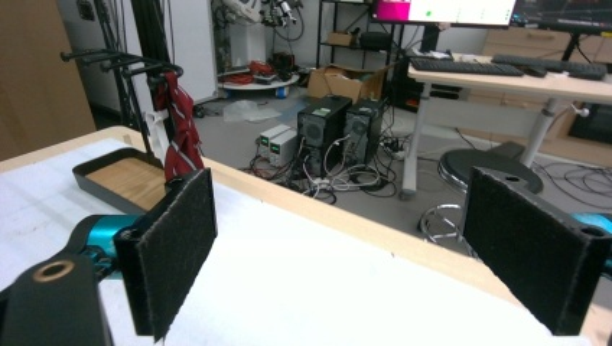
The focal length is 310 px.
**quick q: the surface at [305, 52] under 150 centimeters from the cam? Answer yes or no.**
no

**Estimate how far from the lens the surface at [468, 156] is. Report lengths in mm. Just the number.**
1110

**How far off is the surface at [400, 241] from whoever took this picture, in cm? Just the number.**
41.9

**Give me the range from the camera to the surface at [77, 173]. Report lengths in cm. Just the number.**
45.8

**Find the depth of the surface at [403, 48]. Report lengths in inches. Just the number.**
114.7

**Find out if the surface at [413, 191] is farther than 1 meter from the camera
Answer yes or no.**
yes

